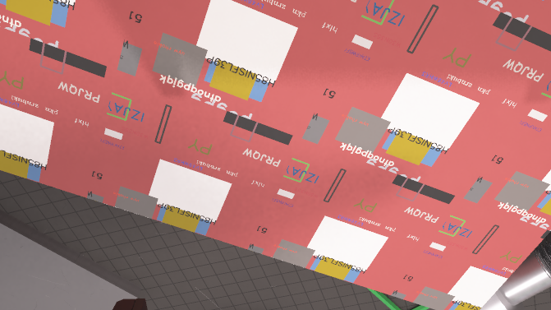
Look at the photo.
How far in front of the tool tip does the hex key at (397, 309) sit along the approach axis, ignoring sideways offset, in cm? 13.8 centimeters.
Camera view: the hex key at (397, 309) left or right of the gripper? Right.
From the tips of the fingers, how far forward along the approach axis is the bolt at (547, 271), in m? 0.109 meters.
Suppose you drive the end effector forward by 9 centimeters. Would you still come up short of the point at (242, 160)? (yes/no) No.
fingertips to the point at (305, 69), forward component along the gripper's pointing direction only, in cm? 6.6 centimeters.
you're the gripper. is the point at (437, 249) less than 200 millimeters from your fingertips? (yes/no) Yes.
